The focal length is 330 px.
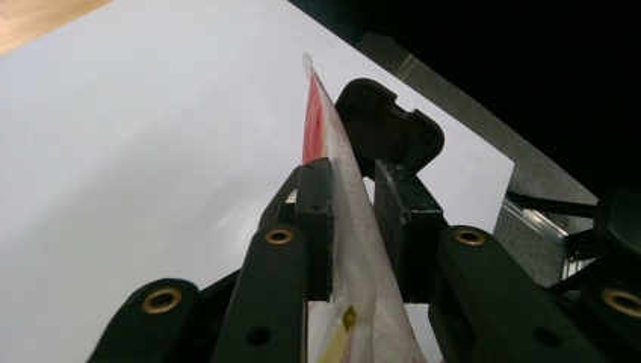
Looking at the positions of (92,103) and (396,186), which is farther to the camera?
(92,103)

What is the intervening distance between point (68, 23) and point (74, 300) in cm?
27.7

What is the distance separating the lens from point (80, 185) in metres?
0.275

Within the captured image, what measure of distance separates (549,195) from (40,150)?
162.7 cm

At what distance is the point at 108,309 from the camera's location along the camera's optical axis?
0.801 feet

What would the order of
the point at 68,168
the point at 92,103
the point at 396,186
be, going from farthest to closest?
1. the point at 92,103
2. the point at 68,168
3. the point at 396,186

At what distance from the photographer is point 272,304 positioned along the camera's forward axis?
0.183 feet

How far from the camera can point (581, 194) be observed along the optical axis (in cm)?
140.1

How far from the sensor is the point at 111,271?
255mm

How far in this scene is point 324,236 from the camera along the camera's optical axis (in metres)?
0.080

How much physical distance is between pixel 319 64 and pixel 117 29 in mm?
226

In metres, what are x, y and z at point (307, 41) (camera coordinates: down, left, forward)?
(-0.181, 0.017, 0.423)

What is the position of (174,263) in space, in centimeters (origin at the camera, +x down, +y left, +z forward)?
(6.8, 12.1, 27.1)

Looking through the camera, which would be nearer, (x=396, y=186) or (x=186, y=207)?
(x=396, y=186)

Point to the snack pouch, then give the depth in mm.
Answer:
[354,218], 89 mm

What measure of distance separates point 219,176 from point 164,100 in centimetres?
10.0

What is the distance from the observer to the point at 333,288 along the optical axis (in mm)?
86

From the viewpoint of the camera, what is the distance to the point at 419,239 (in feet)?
0.261
